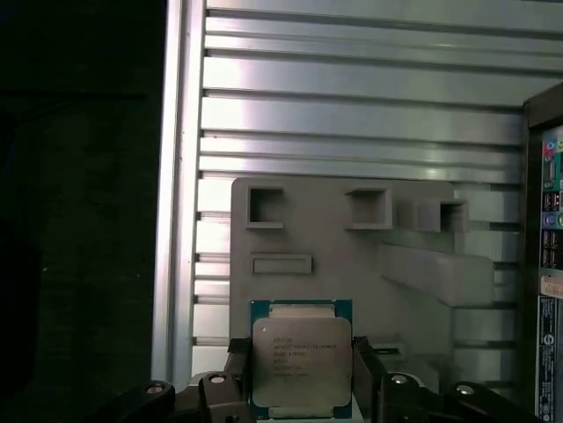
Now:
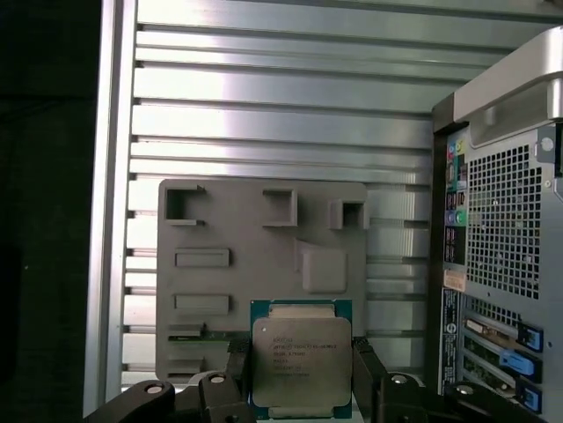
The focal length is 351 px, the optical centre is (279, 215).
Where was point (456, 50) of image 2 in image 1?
[548, 38]
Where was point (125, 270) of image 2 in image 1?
[194, 278]
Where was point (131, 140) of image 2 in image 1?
[200, 135]
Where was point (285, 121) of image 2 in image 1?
[365, 115]
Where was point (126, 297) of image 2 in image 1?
[195, 306]
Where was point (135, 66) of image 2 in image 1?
[203, 55]
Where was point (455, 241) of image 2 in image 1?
[556, 245]
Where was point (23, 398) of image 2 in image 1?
[42, 404]
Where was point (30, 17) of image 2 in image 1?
[49, 13]
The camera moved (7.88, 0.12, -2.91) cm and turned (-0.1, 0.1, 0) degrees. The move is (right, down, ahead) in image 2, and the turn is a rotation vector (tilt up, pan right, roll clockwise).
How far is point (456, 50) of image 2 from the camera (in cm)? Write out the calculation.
Same point in image 1: (548, 38)
Lens distortion: small
Corrected for the turn = (548, 38) rotated by (0.1, -0.1, 0) degrees = (547, 37)
Parallax in x = 547 − 456 = 91 px
Pixels from centre = 547 − 279 = 268 px
Depth = (focal length × move right − pixels from centre × move ahead) ÷ parallax = (351 × 7.88 − 268 × (-2.91)) ÷ 91 = (2765.88 − (-779.88)) ÷ 91 = 3545.76 ÷ 91 = 39.0 cm
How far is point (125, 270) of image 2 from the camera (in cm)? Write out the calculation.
Same point in image 1: (194, 278)
Lens distortion: small
Corrected for the turn = (194, 278) rotated by (0.1, -0.1, 0) degrees = (193, 277)
Parallax in x = 193 − 125 = 68 px
Pixels from centre = 193 − 279 = -86 px
Depth = (focal length × move right − pixels from centre × move ahead) ÷ parallax = (351 × 7.88 − (-86) × (-2.91)) ÷ 68 = (2765.88 − 250.26) ÷ 68 = 2515.62 ÷ 68 = 37.0 cm
